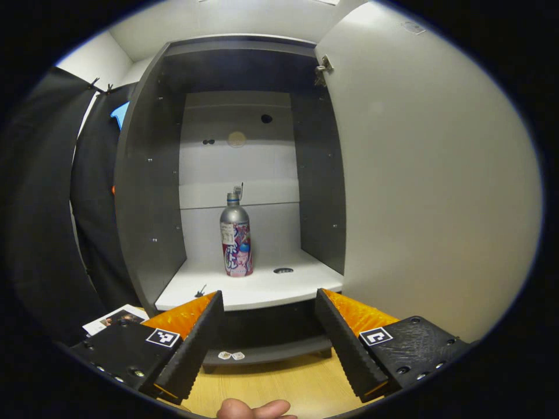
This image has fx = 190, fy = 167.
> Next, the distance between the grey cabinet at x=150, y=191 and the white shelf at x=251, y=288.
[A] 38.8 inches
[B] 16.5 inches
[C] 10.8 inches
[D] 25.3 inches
[C]
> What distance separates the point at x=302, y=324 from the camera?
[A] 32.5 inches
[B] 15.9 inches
[B]
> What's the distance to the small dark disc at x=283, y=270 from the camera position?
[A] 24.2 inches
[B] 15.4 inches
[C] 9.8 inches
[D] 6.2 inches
[B]
